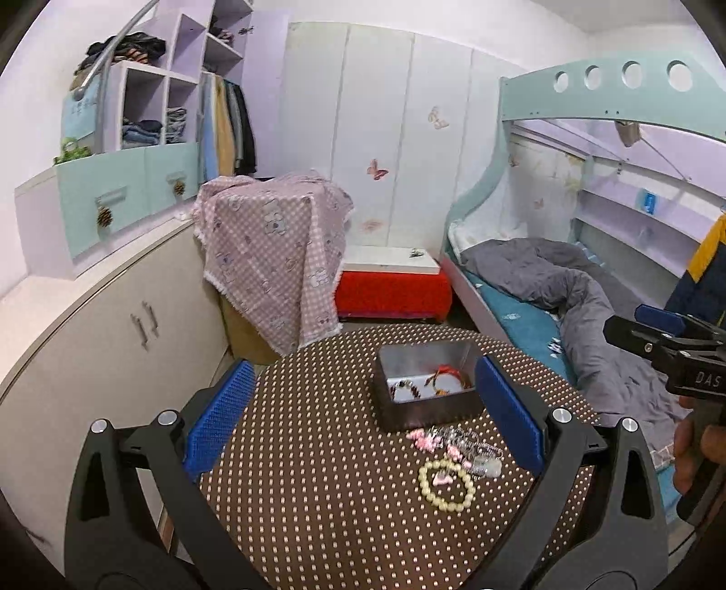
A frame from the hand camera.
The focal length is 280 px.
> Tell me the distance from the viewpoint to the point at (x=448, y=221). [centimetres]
177.1 cm
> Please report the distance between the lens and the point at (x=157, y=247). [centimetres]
68.5 cm
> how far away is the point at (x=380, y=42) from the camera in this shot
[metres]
1.244 m
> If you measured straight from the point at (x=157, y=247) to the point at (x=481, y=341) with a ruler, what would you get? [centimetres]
90.4 cm
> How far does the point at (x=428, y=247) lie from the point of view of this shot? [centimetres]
186.6 cm
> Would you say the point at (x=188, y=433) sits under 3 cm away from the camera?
no
